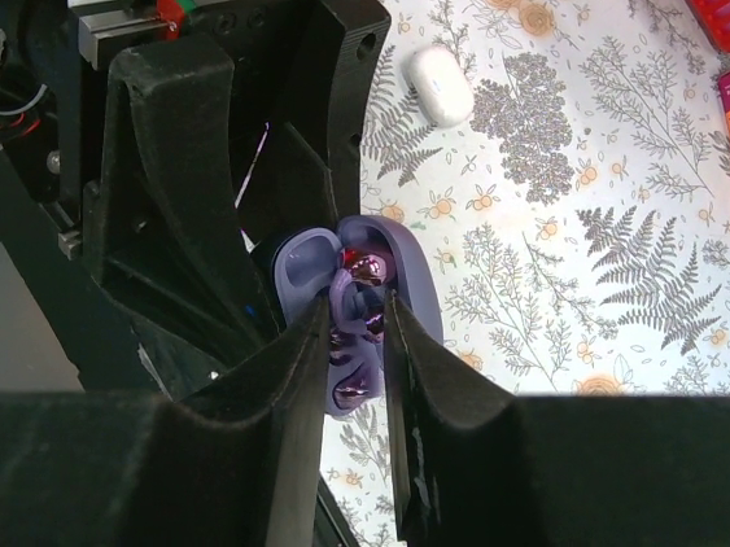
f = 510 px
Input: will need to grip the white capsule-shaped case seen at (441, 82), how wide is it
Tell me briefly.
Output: 4.0 centimeters wide.
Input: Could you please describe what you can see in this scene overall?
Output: A black gripper is positioned around an open purple case with shiny purple pieces inside. Behind it is a white surface printed with flowers, ferns and leaves, with a small white rounded object on it. Parts of red and pink objects show at the upper right edge.
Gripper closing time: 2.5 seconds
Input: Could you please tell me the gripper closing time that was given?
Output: 2.5 seconds
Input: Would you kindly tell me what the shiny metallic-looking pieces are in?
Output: They are in an open purple case.
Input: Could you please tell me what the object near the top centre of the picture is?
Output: It is a small, smooth white capsule-shaped case.
